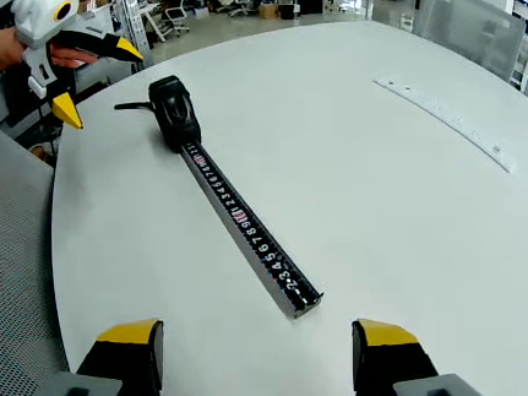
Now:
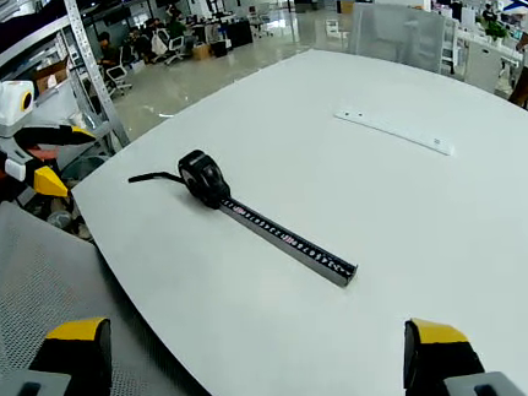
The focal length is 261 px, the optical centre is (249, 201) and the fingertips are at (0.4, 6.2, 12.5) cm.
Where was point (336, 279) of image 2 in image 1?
[285, 302]
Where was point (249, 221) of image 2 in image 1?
[204, 177]
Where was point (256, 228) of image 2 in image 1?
[208, 189]
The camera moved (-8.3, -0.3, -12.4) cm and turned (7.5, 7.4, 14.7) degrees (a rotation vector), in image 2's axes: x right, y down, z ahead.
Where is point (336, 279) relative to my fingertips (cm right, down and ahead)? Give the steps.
Same point in image 1: (285, 302)
Lens distortion: too large to triangulate
Estimated depth ≈ 30.0 cm
Right of the camera ≈ 10.8 cm
Down from the camera ≈ 9.6 cm
From the fingertips = (right, down, depth) − fingertips = (10.8, 9.6, 30.0) − (0.4, 6.2, 12.5) = (10.4, 3.4, 17.5) cm
If I closed now, would that point be between the fingertips? no
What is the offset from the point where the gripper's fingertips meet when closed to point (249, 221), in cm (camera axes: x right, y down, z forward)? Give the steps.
Same point in image 1: (204, 177)
Lens distortion: small
Corrected for the turn = (204, 177) rotated by (-7.5, -7.4, -14.7) degrees = (168, 228)
Shift in x = 168 − 249 = -81 px
Pixels from centre = 168 − 249 = -81 px
Depth = (focal length × move right − pixels from centre × move ahead) / shift = (261 × (-8.3) − (-81) × (-12.4)) / (-81) = (-2166.3 − 1004.4) / (-81) = -3170.7 / (-81) = 39.1 cm
Right of the camera = (x − centre x) × depth / focal length = (249 − 249) × 39.1 / 261 = 0.0 cm
Down from the camera = (y − centre y) × depth / focal length = (221 − 201) × 39.1 / 261 = 3.0 cm
From the fingertips = (right, down, depth) − fingertips = (0.0, 3.0, 39.1) − (0.4, 6.2, 12.5) = (-0.4, -3.2, 26.6) cm
If I closed now, would that point be between the fingertips? no
